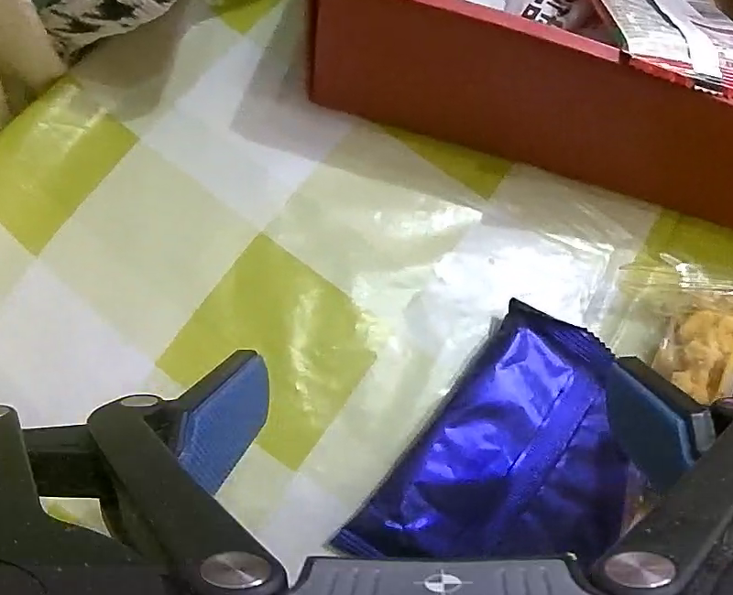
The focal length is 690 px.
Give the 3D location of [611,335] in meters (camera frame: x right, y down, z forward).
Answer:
(0.082, 0.014, 0.222)

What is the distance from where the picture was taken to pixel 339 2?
18.1 cm

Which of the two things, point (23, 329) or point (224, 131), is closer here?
point (23, 329)

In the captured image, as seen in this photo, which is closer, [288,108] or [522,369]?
[522,369]

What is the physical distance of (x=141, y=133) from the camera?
226 mm

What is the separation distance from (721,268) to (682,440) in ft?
0.51

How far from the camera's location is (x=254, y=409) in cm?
13.5

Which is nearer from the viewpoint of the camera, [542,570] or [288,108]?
[542,570]

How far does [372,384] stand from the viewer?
0.21 m

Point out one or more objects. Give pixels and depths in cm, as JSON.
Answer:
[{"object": "green-and-white checked cloth", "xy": [95, 232], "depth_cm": 21.5}, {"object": "shiny blue foil packet", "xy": [518, 460], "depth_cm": 19.7}, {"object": "open red cardboard box", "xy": [627, 133], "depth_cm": 20.1}]

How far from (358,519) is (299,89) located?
0.15 metres

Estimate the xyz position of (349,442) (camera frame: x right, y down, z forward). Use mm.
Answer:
(-6, 45, 208)

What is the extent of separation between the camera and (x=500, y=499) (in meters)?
0.19

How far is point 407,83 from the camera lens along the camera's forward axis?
210 millimetres

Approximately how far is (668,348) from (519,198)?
73 millimetres

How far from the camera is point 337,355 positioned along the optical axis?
21.4 centimetres

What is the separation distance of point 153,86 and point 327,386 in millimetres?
122

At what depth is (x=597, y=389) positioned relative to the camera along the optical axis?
0.20 metres
